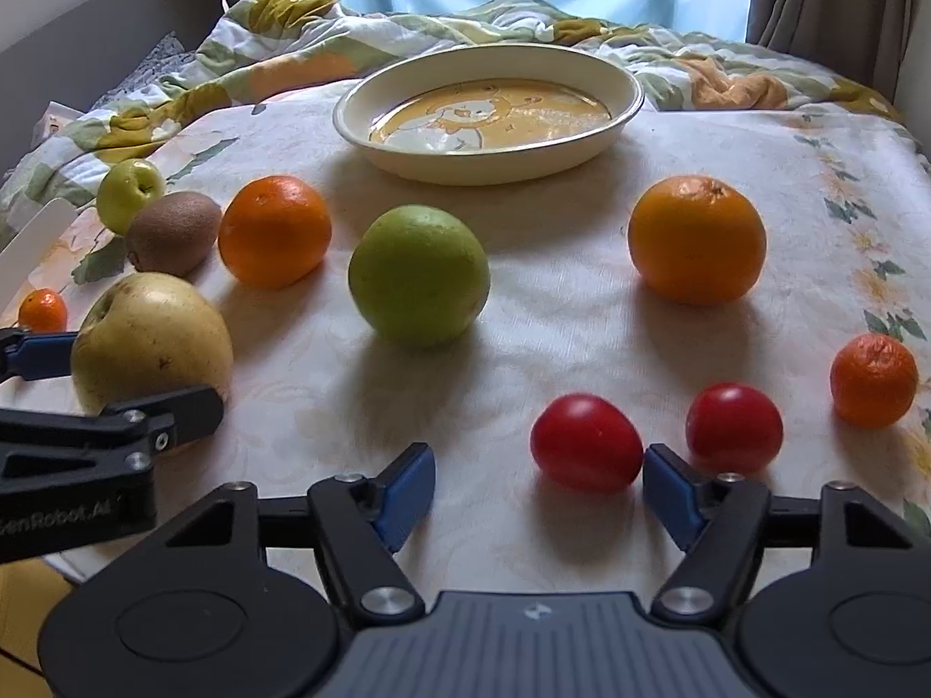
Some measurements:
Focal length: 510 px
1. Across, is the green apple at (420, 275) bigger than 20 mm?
yes
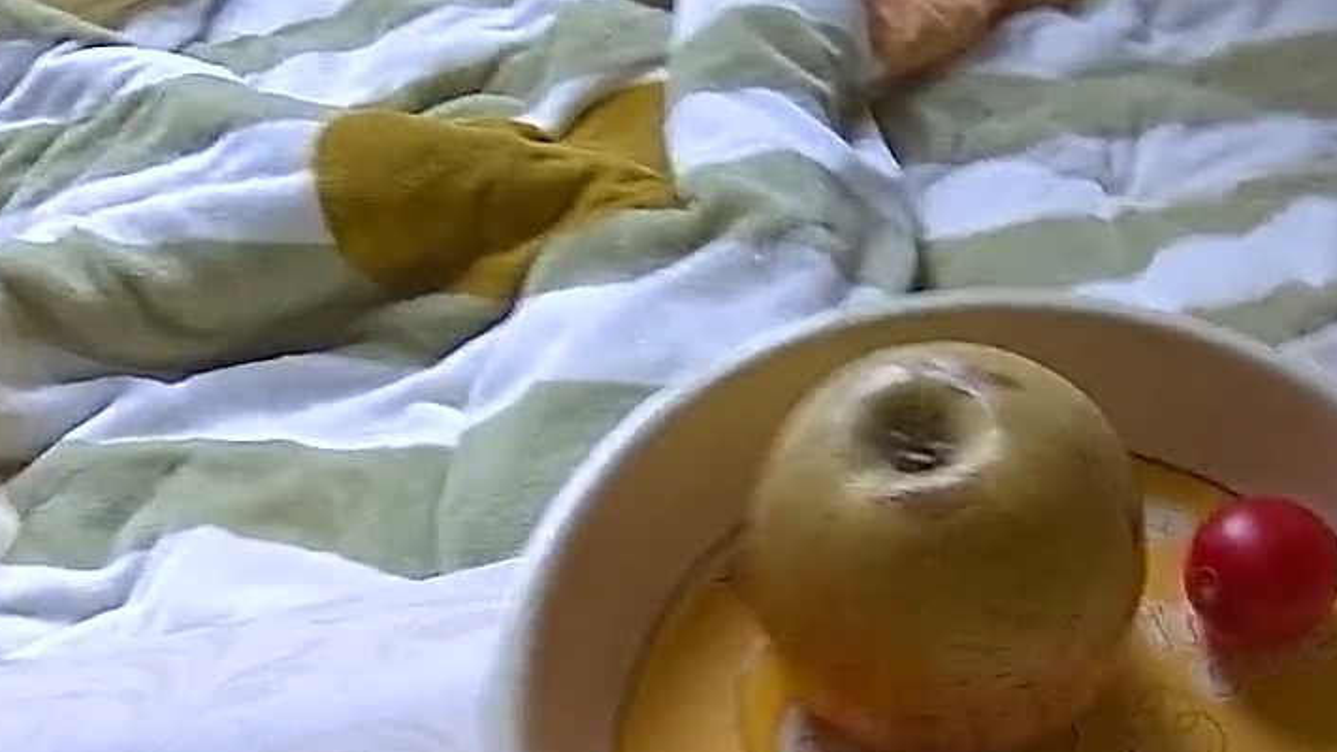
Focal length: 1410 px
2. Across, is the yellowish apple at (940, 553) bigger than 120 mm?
no
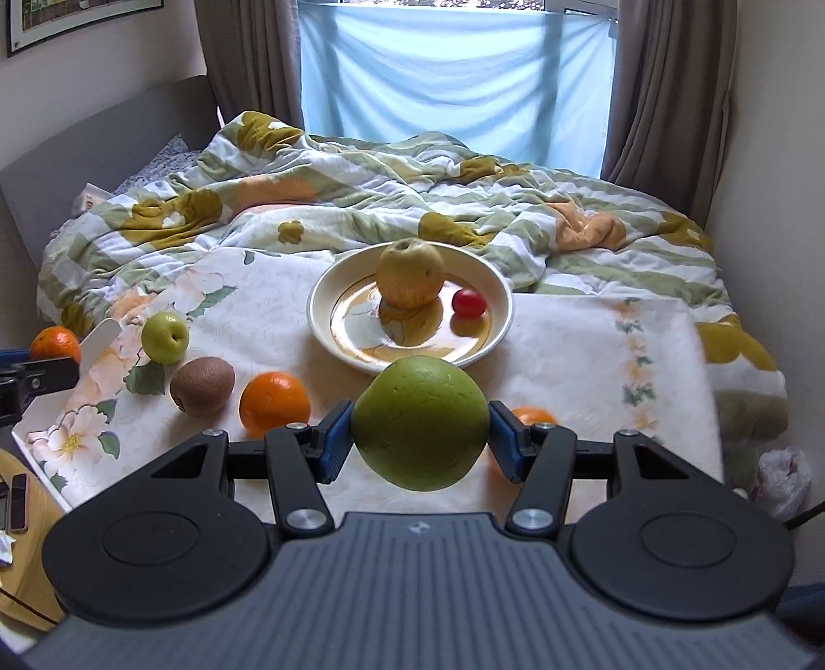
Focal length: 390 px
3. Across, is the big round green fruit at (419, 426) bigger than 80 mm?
no
